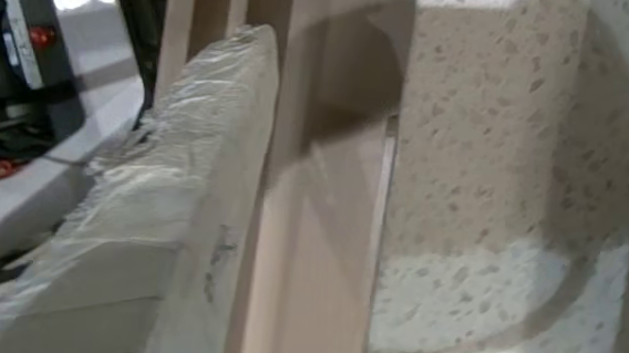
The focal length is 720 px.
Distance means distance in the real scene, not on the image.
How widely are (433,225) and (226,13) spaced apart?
0.52 meters

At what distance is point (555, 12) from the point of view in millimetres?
245

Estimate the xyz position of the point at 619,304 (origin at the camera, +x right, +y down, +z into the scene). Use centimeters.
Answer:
(10.9, 4.7, 25.0)

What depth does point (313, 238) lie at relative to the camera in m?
0.91

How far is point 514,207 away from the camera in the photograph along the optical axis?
25.6cm

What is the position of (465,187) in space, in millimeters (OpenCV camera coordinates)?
(55, 4, 260)

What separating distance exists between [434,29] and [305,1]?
618 millimetres

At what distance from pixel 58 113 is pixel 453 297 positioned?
0.87 m

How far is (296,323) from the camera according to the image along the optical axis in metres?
0.94

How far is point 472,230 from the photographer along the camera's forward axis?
261mm

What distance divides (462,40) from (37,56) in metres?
0.89

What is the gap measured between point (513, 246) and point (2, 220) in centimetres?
94.6

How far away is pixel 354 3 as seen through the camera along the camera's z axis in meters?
0.83

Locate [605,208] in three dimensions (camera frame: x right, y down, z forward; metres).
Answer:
(0.103, 0.012, 0.247)

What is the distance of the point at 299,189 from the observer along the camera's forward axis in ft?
2.95

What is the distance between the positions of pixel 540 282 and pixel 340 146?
0.62 metres

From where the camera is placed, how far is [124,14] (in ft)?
3.14

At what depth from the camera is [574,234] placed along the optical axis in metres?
0.25
